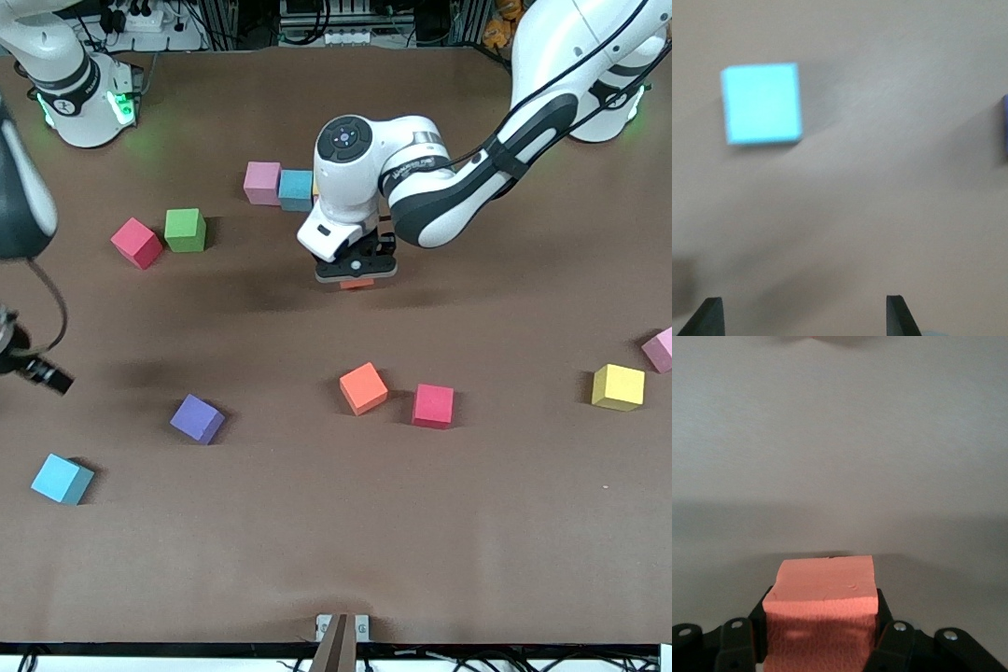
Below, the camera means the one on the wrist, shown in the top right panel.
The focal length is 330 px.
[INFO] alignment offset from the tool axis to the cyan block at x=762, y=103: 4.3 centimetres to the left; 11.5 centimetres up.
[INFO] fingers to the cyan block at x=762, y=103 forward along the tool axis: 12.8 centimetres.
